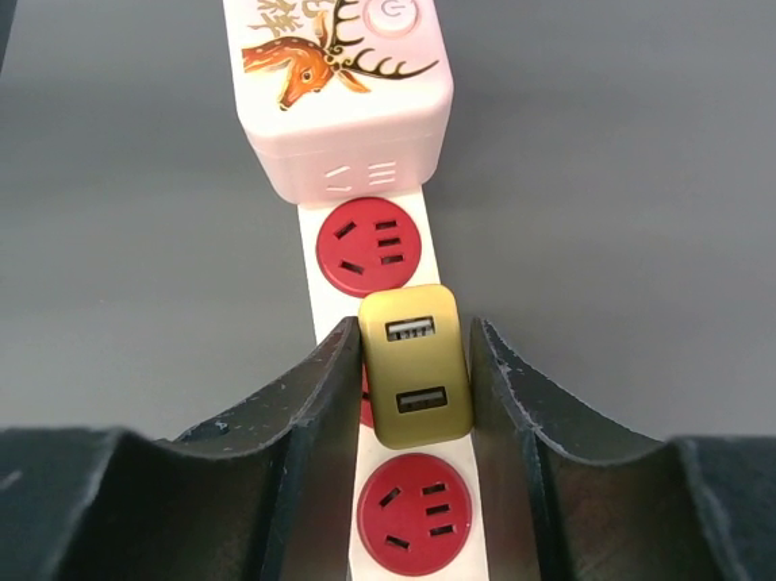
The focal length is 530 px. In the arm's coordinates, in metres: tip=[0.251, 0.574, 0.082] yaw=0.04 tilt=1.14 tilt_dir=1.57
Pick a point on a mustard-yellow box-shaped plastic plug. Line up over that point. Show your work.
Mustard-yellow box-shaped plastic plug: at (410, 324)
Where the gripper would land: (419, 333)
Offset right in the image: about -0.003 m
Offset up in the image: about 0.000 m
Image right, in the arm's axes = (cos(yaw), sin(yaw)) = (cos(0.04), sin(0.04)) = (0.999, 0.040)
Image up, in the arm's axes = (-sin(yaw), cos(yaw)) = (-0.040, 0.999)
Move = offset right * image right + offset up * image up = -0.003 * (0.999, 0.040) + 0.000 * (-0.040, 0.999) = (-0.003, 0.000) m
New position = tip + move = (0.251, 0.574) + (-0.003, 0.000) = (0.248, 0.574) m
Distance to move = sqrt((-0.003)^2 + 0.000^2) = 0.003 m
Lined up before moving (within 0.02 m)? 0.003 < 0.02, so yes
